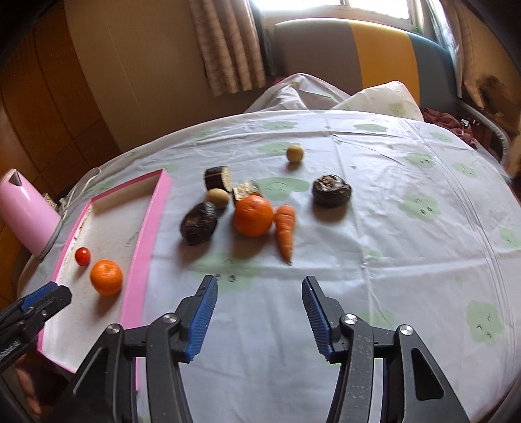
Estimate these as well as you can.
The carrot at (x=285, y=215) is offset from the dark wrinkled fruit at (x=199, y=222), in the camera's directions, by 8 cm right, 1 cm up and 1 cm back.
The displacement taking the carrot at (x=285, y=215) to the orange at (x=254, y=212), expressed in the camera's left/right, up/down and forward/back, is 3 cm left, 0 cm up and 1 cm back.
